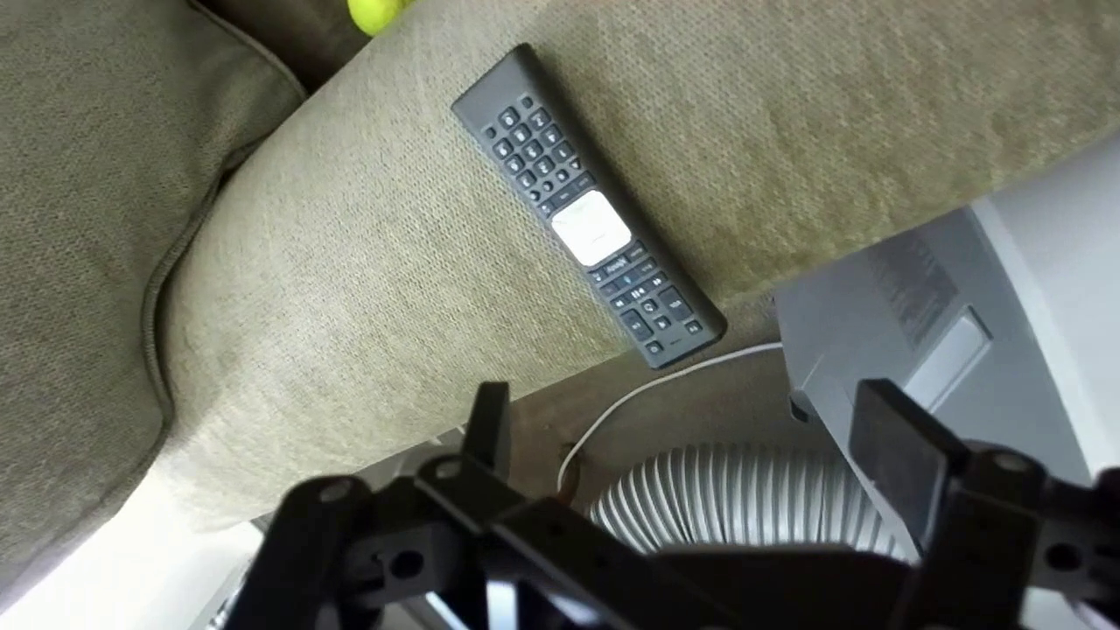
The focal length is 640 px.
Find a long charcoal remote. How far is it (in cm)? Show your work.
Location: (590, 227)
Edges: (487, 73), (687, 354)
Apparent size = √((687 − 487)² + (354 − 73)²) = 345 px
True size ≈ 18.2 cm
Depth = focal length × true size ÷ apparent size = 640 × 18.2 ÷ 345 = 33.8 cm
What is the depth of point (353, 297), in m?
0.42
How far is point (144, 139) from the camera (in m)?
0.46
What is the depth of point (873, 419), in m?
0.15
